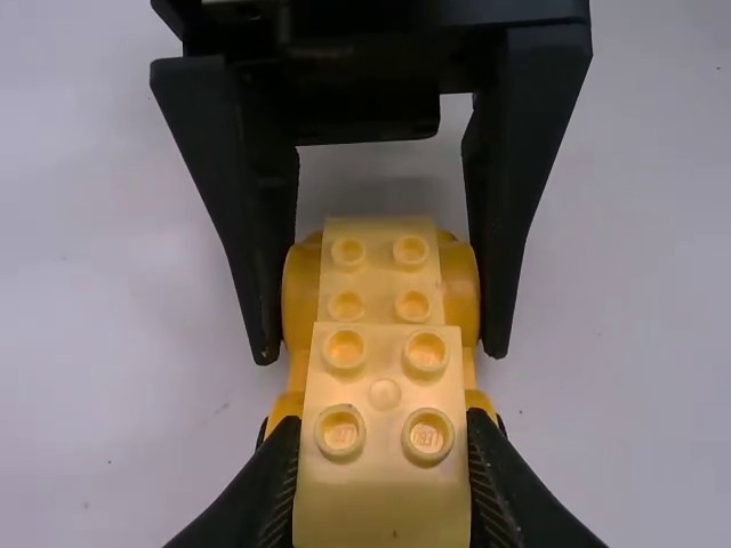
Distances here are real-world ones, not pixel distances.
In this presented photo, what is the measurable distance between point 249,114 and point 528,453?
119mm

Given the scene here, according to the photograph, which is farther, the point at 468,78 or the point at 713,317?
the point at 713,317

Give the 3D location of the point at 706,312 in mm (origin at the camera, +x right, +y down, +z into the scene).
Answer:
(114, 12, 151)

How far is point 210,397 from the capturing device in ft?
0.46

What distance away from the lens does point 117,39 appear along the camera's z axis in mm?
240

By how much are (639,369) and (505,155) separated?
89 mm

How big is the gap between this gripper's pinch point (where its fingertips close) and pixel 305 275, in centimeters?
4.8

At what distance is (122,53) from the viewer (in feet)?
0.77

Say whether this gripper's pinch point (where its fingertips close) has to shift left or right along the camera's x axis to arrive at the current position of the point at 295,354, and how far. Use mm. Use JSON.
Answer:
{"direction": "left", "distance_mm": 22}

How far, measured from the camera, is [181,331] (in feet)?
0.50

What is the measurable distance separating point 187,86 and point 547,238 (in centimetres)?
13.1

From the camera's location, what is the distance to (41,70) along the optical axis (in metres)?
0.23

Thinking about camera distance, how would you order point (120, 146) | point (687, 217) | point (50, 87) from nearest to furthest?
point (687, 217)
point (120, 146)
point (50, 87)

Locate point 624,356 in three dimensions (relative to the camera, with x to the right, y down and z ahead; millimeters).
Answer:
(81, 26, 144)

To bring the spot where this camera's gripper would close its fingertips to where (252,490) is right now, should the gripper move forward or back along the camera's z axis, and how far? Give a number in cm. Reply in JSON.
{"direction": "back", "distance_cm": 3.2}

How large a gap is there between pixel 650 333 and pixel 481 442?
10.2 cm

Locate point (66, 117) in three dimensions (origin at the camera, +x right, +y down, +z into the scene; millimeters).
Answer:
(-146, -76, 209)

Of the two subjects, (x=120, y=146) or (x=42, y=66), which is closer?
(x=120, y=146)

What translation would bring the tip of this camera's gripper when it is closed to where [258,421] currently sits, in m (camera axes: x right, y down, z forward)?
(-0.036, 0.009, 0.041)

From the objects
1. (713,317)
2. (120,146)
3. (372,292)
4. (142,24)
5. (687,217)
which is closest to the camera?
(372,292)

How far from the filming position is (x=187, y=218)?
0.578ft

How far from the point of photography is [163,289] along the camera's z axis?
0.524 ft

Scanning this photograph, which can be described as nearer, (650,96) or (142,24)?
(650,96)

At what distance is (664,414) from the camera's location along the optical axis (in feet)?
0.44

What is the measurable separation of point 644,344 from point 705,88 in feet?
0.48

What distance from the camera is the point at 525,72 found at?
0.09 meters

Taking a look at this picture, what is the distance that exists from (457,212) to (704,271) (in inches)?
3.59
